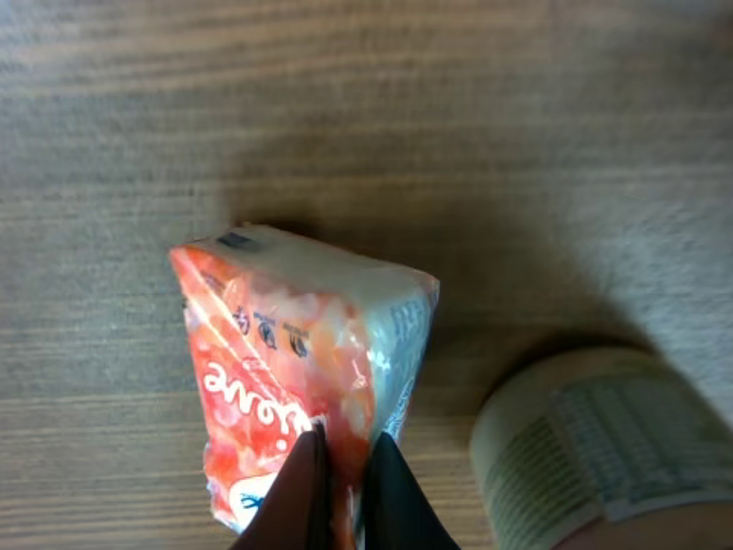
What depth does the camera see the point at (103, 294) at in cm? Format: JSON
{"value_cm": 12.4}

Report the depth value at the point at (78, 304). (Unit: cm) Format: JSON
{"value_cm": 12.5}

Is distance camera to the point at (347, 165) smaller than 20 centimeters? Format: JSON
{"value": true}

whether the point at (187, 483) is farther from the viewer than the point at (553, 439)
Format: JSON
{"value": true}

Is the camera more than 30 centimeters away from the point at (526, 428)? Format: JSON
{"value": false}

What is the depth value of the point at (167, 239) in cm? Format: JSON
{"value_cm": 11.7}

